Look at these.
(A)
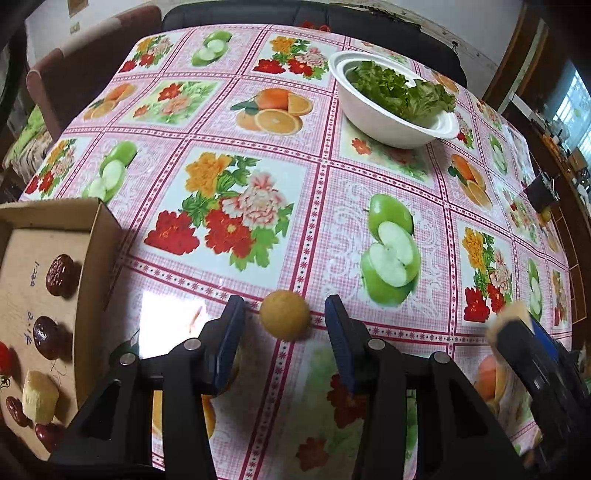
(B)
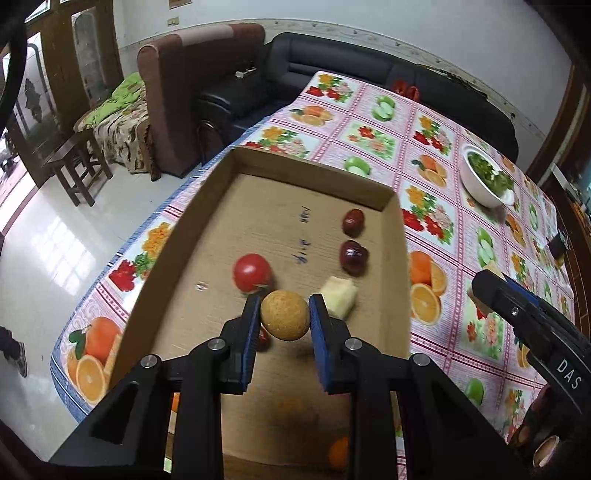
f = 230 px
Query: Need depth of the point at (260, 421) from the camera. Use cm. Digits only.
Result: 13.3
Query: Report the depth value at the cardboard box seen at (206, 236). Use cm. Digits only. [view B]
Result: 22.0
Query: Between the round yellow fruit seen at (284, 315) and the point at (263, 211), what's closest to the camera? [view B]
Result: round yellow fruit seen at (284, 315)
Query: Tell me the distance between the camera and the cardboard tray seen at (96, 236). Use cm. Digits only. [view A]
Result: 10.1
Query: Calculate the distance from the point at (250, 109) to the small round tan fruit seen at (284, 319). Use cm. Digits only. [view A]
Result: 20.0
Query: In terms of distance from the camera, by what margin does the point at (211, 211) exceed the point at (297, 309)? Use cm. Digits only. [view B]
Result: 12.6
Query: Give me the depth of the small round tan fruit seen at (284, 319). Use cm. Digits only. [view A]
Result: 10.8
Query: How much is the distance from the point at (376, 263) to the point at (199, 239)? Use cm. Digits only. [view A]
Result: 11.9
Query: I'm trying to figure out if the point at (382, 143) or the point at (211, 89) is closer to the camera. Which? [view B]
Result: point at (382, 143)
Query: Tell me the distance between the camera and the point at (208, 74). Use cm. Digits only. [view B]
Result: 101.9
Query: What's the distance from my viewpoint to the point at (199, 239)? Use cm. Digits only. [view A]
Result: 14.1
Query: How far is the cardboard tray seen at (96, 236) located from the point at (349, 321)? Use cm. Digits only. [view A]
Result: 14.5
